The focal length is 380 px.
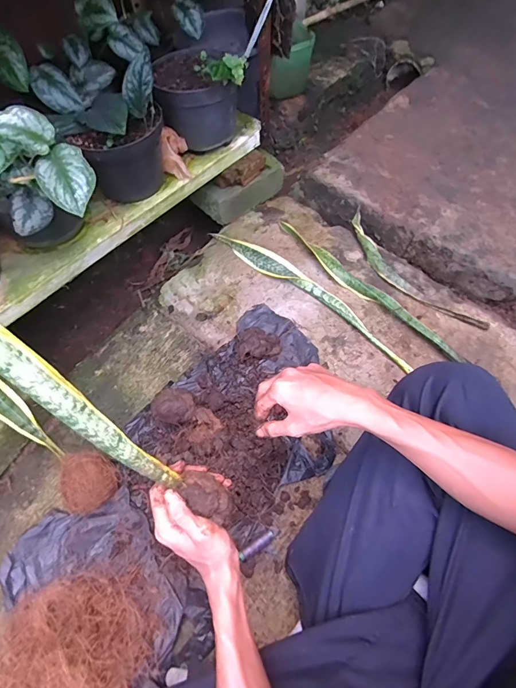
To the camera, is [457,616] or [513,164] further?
[513,164]

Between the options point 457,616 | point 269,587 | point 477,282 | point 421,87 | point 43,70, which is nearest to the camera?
point 457,616

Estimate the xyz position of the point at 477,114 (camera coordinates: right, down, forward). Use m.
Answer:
(0.665, -0.696, 1.155)

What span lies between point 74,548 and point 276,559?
12.24 inches

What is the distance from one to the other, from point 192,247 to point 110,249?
1.208ft

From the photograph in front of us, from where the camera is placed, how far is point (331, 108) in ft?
4.59

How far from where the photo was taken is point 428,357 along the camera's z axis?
0.75 m

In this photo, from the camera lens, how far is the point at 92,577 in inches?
21.22

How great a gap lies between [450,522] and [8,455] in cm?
66.8

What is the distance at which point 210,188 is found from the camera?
88.1cm

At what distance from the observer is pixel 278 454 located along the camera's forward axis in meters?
0.65

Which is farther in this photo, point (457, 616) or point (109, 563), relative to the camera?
point (109, 563)

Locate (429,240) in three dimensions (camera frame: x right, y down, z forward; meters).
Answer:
(0.422, -0.254, 0.936)

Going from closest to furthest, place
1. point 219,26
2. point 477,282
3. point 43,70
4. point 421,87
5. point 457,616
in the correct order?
1. point 457,616
2. point 43,70
3. point 477,282
4. point 219,26
5. point 421,87

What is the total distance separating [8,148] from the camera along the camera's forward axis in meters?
0.49

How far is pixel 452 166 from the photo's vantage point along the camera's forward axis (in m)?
1.06

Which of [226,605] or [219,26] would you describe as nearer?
[226,605]

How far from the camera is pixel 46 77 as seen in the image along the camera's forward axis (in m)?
0.64

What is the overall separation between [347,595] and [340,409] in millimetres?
239

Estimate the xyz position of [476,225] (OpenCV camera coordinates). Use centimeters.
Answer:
(54.3, -29.5, 94.5)

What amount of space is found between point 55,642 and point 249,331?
0.53m

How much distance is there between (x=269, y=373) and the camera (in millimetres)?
727

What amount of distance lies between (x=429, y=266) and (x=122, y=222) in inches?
28.90
